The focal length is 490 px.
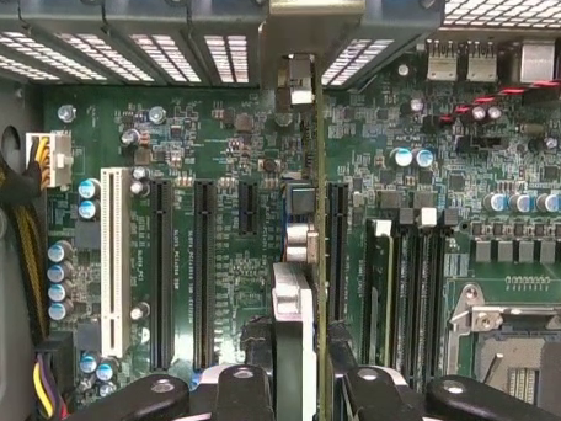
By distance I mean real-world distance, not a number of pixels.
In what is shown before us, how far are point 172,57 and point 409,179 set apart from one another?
127mm

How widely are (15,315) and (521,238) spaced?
0.24 meters

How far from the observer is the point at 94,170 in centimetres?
22.3

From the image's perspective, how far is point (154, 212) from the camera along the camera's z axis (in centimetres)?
22.1

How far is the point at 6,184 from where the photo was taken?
16.0 cm

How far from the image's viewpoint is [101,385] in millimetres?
233

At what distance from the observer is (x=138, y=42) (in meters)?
0.14

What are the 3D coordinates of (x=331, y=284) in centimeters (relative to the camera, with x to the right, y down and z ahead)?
(2.4, 3.5, 23.3)

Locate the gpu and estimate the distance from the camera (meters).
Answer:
[293,315], 0.138 meters

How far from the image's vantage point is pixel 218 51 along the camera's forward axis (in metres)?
0.15

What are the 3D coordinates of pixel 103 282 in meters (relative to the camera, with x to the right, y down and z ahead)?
(-0.079, 0.032, 0.216)

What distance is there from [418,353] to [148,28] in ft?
0.64

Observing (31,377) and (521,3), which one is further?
(31,377)

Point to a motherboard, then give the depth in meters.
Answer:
(208, 137), 0.225 meters

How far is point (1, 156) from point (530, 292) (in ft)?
0.78

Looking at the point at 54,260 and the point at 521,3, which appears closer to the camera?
the point at 521,3

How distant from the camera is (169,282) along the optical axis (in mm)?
230

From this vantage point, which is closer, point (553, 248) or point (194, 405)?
point (194, 405)

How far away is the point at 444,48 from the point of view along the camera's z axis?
21.0 centimetres
